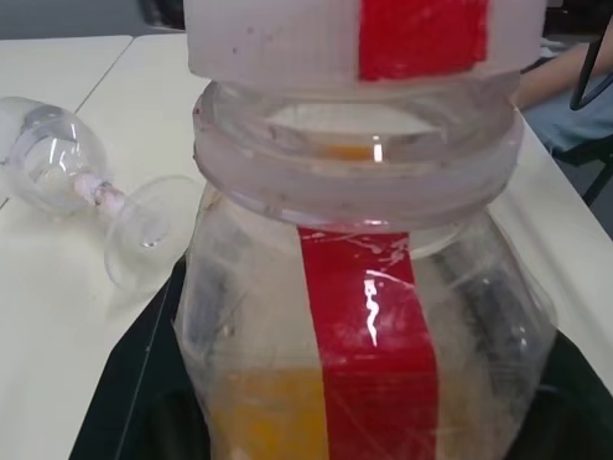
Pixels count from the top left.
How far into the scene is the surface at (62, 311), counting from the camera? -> 26.4 centimetres
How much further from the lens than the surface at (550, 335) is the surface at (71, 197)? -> 22.7 centimetres
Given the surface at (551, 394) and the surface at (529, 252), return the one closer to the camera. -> The surface at (551, 394)
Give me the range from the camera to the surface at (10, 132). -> 28.7 centimetres
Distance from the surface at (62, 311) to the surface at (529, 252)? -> 26.8 centimetres
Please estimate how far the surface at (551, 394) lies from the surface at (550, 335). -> 0.9 centimetres
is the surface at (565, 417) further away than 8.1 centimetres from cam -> No
